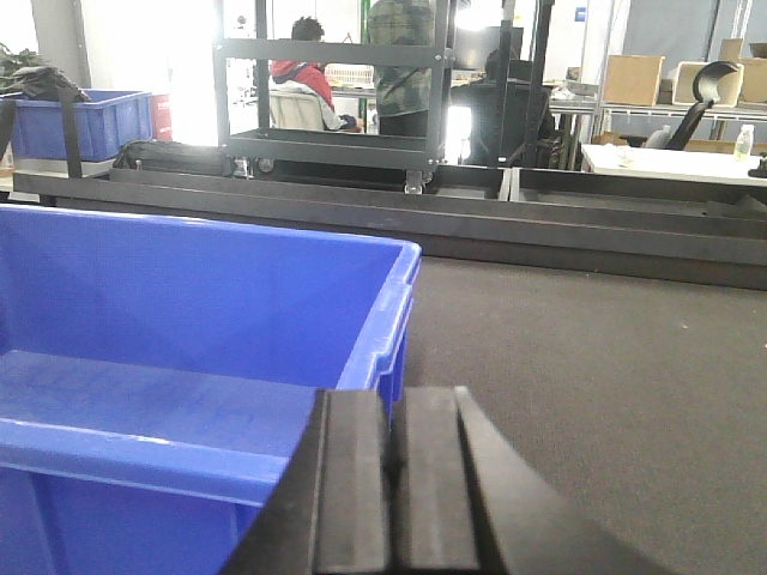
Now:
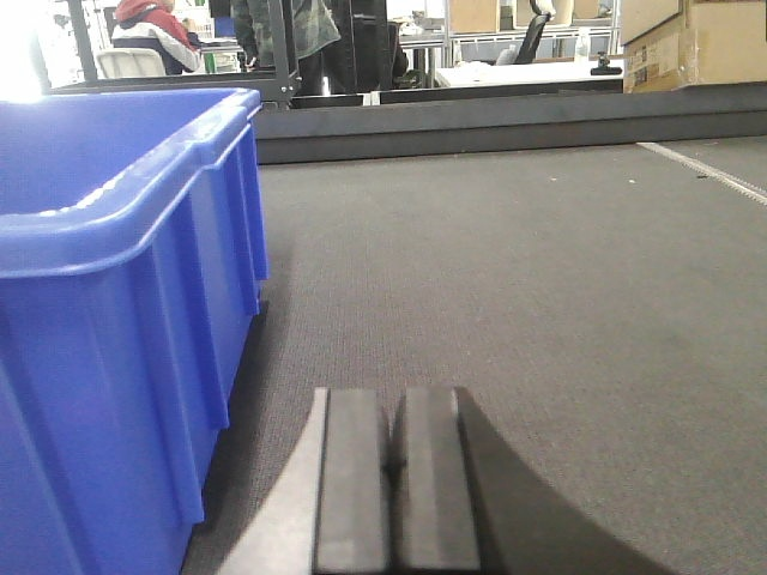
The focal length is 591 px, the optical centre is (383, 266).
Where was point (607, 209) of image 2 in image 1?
[734, 377]
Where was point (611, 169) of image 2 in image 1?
[748, 324]
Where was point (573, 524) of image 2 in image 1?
on the gripper
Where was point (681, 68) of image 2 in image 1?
out of view
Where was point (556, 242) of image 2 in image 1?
[675, 411]
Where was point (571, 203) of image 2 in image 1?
[697, 362]
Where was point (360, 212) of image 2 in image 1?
[486, 331]
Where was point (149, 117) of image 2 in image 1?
[329, 255]
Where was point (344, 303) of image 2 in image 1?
hidden
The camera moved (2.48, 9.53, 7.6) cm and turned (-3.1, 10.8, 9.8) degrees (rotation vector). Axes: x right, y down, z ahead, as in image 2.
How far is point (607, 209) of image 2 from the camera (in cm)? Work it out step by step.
Same point in image 1: (734, 377)
Lens distortion: small
With the camera's turn undone = (734, 377) rotated by (3.1, -10.8, -9.8) degrees = (605, 290)
Parallax in y = 290 − 209 = 81 px
Pixels from centre = 290 − 266 = 24 px
Depth = (focal length × move down − pixels from centre × move ahead) ÷ parallax = (591 × 9.53 − 24 × 7.6) ÷ 81 = (5632.23 − 182.4) ÷ 81 = 5449.83 ÷ 81 = 67.3 cm
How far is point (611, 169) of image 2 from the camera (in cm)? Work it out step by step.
Same point in image 1: (748, 324)
Lens distortion: small
With the camera's turn undone = (748, 324) rotated by (3.1, -10.8, -9.8) degrees = (610, 240)
Parallax in y = 240 − 169 = 71 px
Pixels from centre = 240 − 266 = -26 px
Depth = (focal length × move down − pixels from centre × move ahead) ÷ parallax = (591 × 9.53 − (-26) × 7.6) ÷ 71 = (5632.23 − (-197.6)) ÷ 71 = 5829.83 ÷ 71 = 82.1 cm
